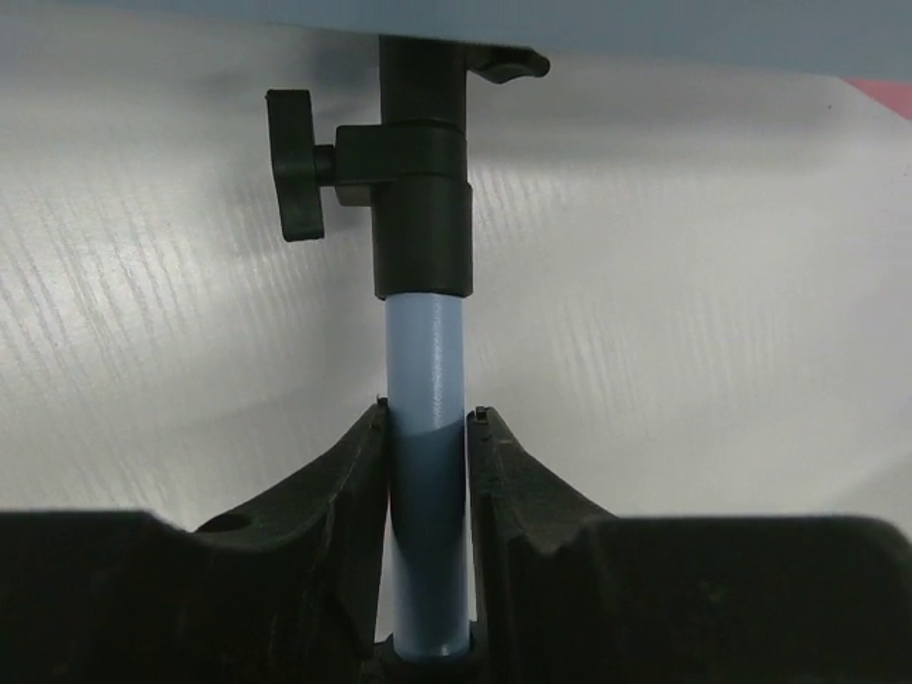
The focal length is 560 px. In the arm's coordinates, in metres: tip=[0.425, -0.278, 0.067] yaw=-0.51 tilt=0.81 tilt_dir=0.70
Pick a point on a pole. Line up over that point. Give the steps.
Pole: pixel (426, 356)
Where the gripper would land: (435, 419)
Gap right in the picture ~ -0.007 m
Gap up in the picture ~ 0.019 m
Picture right, in the arm's axes = (cos(yaw), sin(yaw)) = (cos(-0.51), sin(-0.51)) = (0.873, -0.488)
Picture up, in the arm's axes = (-sin(yaw), cos(yaw)) = (0.488, 0.873)
Move = gap right * picture right + gap up * picture up = -0.007 * (0.873, -0.488) + 0.019 * (0.488, 0.873) = (0.003, 0.020) m
Goal = tip + move = (0.425, -0.278) + (0.003, 0.020) = (0.428, -0.258) m
Distance to move = sqrt(0.003**2 + 0.020**2) = 0.02022 m
Lined up before moving (within 0.02 m)? 0.02022 >= 0.02, so no
